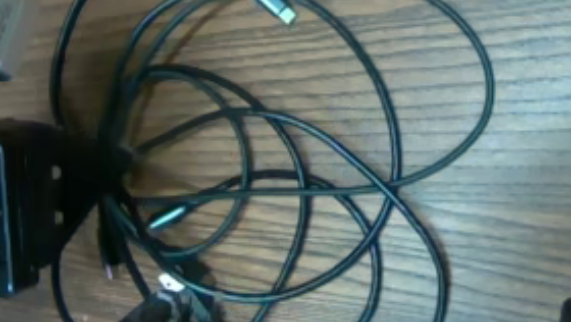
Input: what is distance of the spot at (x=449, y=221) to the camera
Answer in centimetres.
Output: about 33.1 centimetres
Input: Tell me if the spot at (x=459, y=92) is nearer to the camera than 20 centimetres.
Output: nope
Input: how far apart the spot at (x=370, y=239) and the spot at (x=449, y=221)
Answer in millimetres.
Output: about 42 millimetres
